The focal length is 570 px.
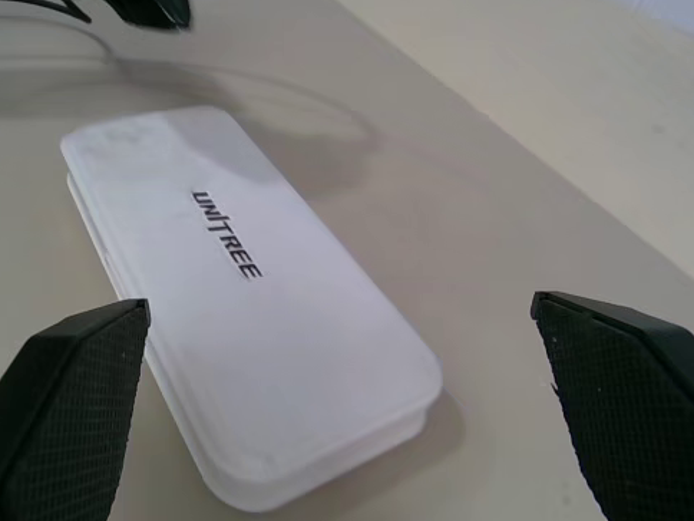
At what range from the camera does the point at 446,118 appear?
389 mm

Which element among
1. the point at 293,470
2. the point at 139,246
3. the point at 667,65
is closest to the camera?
the point at 293,470

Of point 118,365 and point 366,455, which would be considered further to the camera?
point 366,455

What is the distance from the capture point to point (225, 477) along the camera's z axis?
0.552 ft

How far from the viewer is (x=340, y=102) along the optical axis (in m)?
0.375

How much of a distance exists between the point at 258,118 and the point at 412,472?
22.9 centimetres

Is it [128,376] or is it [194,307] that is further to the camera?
[194,307]

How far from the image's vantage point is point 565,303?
0.097 m

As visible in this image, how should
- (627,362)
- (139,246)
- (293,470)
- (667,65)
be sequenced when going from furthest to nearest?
1. (667,65)
2. (139,246)
3. (293,470)
4. (627,362)

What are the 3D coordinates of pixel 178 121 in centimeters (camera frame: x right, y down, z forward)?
(-8.8, -7.3, 29.2)

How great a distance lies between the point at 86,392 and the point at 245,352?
12.8 cm

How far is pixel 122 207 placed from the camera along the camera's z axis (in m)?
0.239

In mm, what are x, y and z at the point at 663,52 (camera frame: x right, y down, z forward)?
(301, -199, 568)

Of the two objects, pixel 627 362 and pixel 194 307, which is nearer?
pixel 627 362

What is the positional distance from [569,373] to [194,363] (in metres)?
0.132

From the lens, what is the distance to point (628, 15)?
644 millimetres

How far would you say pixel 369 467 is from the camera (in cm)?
18.9

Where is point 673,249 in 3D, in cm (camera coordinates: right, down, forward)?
(17.7, -0.6, 32.3)

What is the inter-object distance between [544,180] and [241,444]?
10.14 inches

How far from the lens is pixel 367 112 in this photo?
0.372 metres

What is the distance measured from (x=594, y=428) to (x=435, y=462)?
11.4 cm

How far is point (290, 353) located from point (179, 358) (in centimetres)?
3.9

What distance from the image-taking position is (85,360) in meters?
0.071
